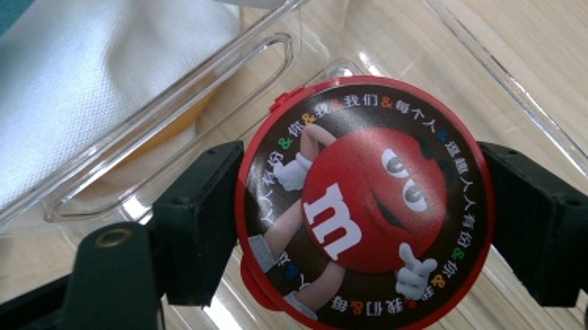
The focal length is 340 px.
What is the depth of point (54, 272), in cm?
14.8
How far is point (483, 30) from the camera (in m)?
0.185
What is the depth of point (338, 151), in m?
0.077
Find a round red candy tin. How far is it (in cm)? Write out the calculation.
Pixel: (365, 203)
Endpoints: (236, 201), (492, 201)
Apparent size = 492 - 236 = 256 px
True size ≈ 5.8 cm
Distance = focal length × true size / apparent size = 340 × 5.8 / 256 = 7.7 cm
